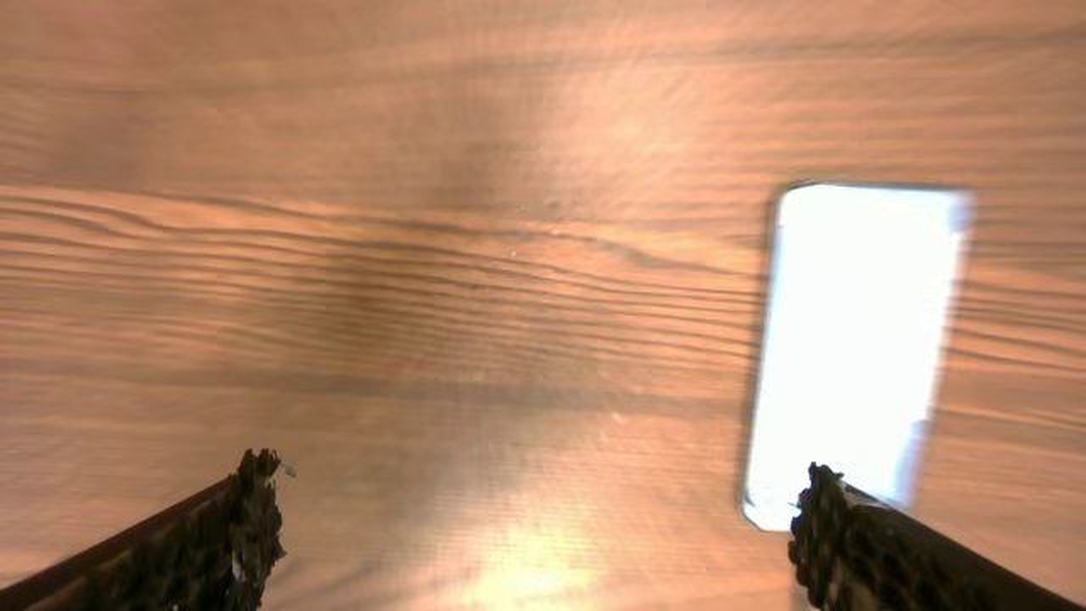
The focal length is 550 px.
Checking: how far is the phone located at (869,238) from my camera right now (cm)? 23.9
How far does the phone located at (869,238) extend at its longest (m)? 0.133
